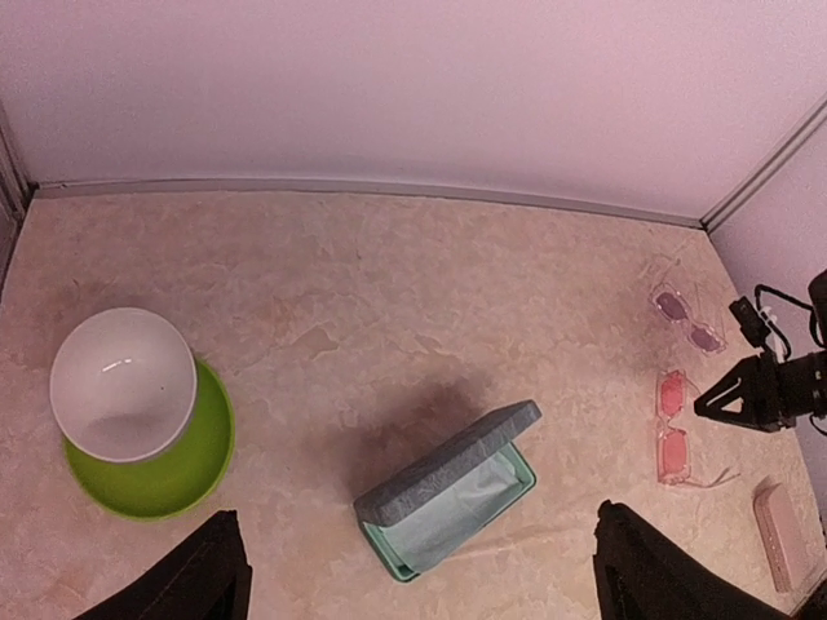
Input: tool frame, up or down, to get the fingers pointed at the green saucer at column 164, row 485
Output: down
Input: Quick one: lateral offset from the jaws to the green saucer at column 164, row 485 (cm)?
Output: left: 19.9
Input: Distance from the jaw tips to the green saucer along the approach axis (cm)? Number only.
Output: 15.4
